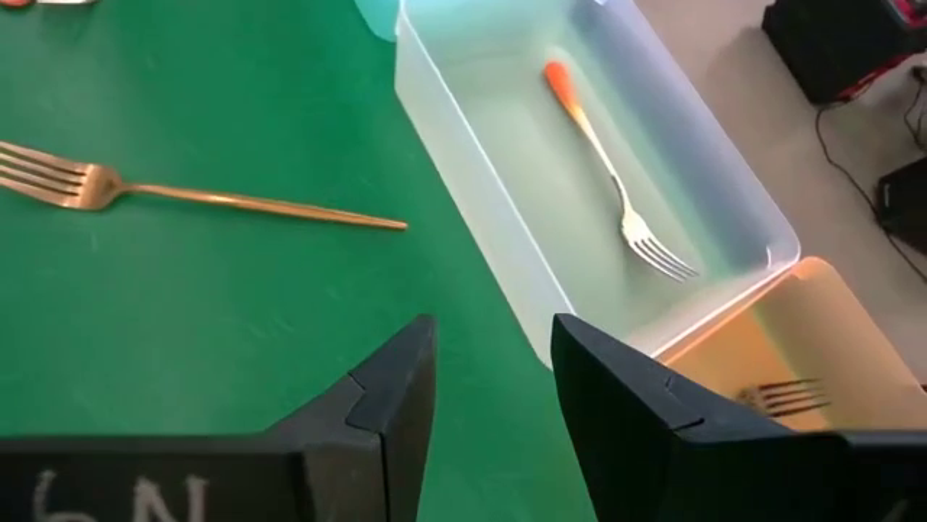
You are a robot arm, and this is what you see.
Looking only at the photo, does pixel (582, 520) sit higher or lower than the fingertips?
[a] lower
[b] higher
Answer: a
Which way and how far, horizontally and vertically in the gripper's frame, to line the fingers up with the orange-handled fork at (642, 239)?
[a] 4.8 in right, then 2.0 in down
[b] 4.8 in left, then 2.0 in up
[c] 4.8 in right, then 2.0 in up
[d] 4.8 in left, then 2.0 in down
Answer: a
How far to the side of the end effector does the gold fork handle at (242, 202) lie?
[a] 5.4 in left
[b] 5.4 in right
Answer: a
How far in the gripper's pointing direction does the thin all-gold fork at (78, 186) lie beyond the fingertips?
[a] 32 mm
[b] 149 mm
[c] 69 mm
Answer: b
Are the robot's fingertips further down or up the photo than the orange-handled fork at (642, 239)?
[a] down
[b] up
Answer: a
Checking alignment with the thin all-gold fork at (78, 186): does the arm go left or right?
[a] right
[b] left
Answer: b
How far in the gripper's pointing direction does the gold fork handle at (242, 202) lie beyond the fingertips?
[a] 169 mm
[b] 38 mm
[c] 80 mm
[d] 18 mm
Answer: a
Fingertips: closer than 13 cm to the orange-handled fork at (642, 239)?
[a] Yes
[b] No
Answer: b
